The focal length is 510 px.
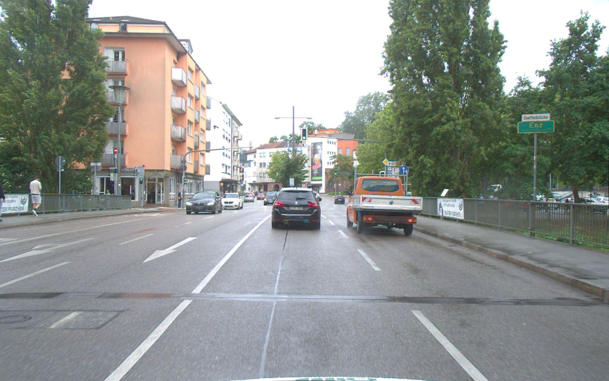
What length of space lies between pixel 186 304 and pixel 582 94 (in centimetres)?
4702

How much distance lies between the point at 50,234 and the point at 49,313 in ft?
34.8

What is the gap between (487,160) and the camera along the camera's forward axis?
140ft

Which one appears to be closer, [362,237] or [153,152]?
[362,237]

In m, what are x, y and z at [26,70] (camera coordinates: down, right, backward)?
(-8.57, -21.91, -39.64)

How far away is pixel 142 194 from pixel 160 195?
2276 mm

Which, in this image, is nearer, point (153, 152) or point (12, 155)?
point (12, 155)

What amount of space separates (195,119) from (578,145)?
132 feet

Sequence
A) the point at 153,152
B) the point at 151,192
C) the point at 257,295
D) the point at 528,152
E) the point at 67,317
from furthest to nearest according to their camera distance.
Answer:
1. the point at 151,192
2. the point at 153,152
3. the point at 528,152
4. the point at 257,295
5. the point at 67,317

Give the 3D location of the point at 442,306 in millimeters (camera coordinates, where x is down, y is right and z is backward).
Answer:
(1482, 1744, -6715)

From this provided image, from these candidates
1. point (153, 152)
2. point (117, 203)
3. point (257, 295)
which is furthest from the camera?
point (153, 152)

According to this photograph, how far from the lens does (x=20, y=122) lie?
1461 inches

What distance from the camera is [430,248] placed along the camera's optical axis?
489 inches

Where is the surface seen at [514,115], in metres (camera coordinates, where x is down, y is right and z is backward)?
(-5.13, 15.39, -38.44)

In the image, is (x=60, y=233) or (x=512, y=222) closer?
(x=60, y=233)

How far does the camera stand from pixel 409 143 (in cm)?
3786

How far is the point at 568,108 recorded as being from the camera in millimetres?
38819

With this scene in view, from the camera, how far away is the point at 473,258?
10901 mm

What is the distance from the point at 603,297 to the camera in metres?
7.43

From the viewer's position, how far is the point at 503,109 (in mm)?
38807

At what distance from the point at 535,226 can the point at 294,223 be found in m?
8.50

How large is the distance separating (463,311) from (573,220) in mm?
8093

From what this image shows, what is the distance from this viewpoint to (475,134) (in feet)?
121
